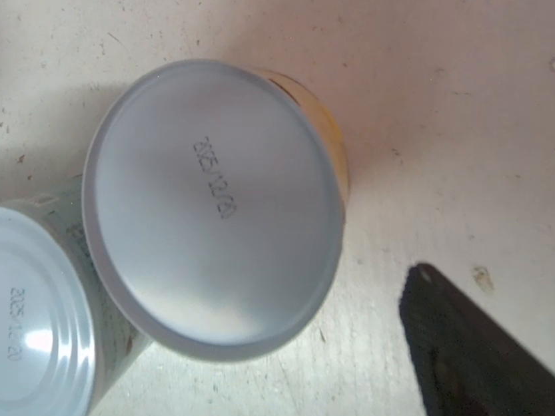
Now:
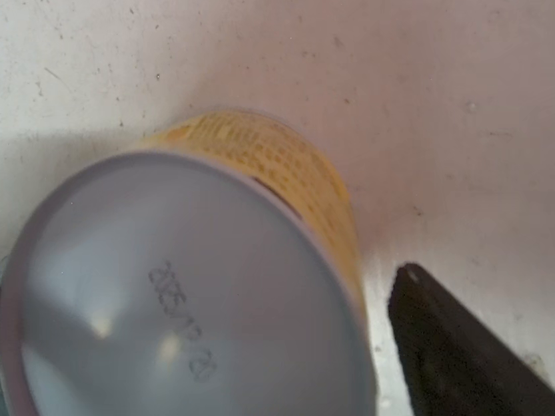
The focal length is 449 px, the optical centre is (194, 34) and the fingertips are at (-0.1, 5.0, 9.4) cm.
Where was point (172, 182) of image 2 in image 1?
[214, 81]
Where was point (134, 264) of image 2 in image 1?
[182, 137]
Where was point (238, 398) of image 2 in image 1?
[249, 231]
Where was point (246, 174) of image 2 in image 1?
[265, 79]
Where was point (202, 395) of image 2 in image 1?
[225, 227]
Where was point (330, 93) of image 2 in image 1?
[332, 59]
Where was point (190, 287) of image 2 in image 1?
[221, 155]
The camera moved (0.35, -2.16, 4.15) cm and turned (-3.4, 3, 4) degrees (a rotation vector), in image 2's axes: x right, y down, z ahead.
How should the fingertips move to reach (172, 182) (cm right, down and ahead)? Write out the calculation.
Same point in image 1: (214, 81)
Lens distortion: small
Corrected for the turn = (214, 81) rotated by (3.4, -3, -4) degrees = (193, 53)
Parallax in y = 53 - 182 = -129 px
Pixels from centre = 53 - 34 = 19 px
Depth = (focal length · move down - pixels from centre · move ahead) / parallax = (449 · (-2.16) - 19 · 4.15) / (-129) = (-969.84 - 78.85) / (-129) = -1048.69 / (-129) = 8.1 cm
Right of the camera ≈ -0.4 cm
Down from the camera ≈ 2.5 cm
From the fingertips = (right, down, depth) - fingertips = (-0.4, 2.5, 8.1) - (-0.1, 5.0, 9.4) = (-0.3, -2.5, -1.3) cm
Is that point where the fingertips would close? no
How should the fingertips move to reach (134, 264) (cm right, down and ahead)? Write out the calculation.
Same point in image 1: (182, 137)
Lens distortion: small
Corrected for the turn = (182, 137) rotated by (3.4, -3, -4) degrees = (165, 111)
Parallax in y = 111 - 264 = -153 px
Pixels from centre = 111 - 34 = 77 px
Depth = (focal length · move down - pixels from centre · move ahead) / parallax = (449 · (-2.16) - 77 · 4.15) / (-153) = (-969.84 - 319.55) / (-153) = -1289.39 / (-153) = 8.4 cm
Right of the camera ≈ -1.1 cm
Down from the camera ≈ 4.1 cm
From the fingertips = (right, down, depth) - fingertips = (-1.1, 4.1, 8.4) - (-0.1, 5.0, 9.4) = (-1.0, -0.9, -1.0) cm
Is that point where the fingertips would close? maybe
